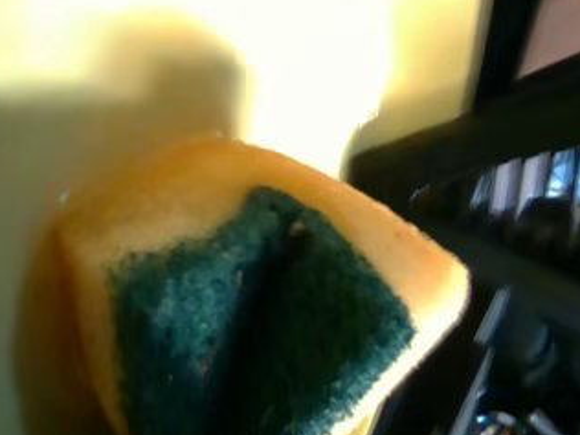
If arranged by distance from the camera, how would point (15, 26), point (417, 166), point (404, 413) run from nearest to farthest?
point (15, 26), point (417, 166), point (404, 413)

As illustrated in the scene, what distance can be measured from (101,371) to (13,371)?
14 millimetres

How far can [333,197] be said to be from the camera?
0.08 m

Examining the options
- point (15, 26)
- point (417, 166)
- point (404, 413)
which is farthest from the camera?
point (404, 413)

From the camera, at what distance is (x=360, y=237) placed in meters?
0.08

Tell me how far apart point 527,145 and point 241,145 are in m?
0.06

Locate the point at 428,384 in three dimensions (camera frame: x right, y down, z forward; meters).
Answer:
(0.069, 0.085, 0.318)

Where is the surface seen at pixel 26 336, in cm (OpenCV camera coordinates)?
(-3.4, 1.6, 7.3)

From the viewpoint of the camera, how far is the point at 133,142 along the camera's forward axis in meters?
0.08

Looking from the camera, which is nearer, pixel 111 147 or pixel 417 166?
pixel 111 147

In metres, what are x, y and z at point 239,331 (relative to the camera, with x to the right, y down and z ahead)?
(-0.006, 0.014, 0.073)

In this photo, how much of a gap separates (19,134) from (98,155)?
0.041 feet

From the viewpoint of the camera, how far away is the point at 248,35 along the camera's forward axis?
0.09m

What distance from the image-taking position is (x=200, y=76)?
0.09 metres

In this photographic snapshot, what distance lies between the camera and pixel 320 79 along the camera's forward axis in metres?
0.11

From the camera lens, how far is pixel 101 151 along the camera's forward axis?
74 mm

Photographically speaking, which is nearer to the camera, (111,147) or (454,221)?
(111,147)

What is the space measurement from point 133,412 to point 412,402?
0.875ft

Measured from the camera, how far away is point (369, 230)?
8.2 cm

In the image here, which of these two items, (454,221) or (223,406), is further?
(454,221)

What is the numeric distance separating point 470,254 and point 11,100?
0.10 metres

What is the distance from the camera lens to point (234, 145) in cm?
9.0
